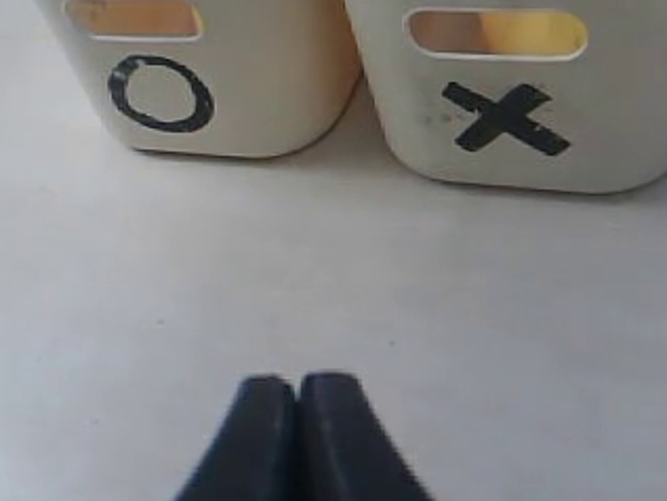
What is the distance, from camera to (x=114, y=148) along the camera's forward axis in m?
0.629

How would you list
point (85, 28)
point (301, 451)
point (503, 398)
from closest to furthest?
point (301, 451), point (503, 398), point (85, 28)

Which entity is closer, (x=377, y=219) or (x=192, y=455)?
(x=192, y=455)

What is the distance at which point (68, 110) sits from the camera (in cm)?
66.6

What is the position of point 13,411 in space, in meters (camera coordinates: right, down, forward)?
(-0.153, 0.077, 0.499)

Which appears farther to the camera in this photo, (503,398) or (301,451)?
(503,398)

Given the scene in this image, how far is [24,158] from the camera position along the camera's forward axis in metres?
0.639

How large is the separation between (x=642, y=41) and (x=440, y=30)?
0.298 ft

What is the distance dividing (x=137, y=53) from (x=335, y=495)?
47.3 centimetres

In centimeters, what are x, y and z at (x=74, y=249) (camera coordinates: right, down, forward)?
(-14.3, -0.1, 57.1)

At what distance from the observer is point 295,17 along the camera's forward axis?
517 millimetres

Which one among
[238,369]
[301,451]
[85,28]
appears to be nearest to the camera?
[301,451]

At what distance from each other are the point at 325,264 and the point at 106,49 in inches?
6.39

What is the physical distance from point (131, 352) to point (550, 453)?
0.673 ft

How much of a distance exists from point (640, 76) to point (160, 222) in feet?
0.871

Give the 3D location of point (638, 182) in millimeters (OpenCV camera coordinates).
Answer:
(148, -34, 510)

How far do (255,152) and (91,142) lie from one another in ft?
0.395

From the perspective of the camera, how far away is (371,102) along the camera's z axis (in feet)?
1.988

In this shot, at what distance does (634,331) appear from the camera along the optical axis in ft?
1.510

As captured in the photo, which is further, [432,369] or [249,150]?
[249,150]

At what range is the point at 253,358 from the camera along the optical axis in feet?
1.612

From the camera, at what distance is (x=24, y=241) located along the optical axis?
0.585 meters

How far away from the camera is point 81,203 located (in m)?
0.599
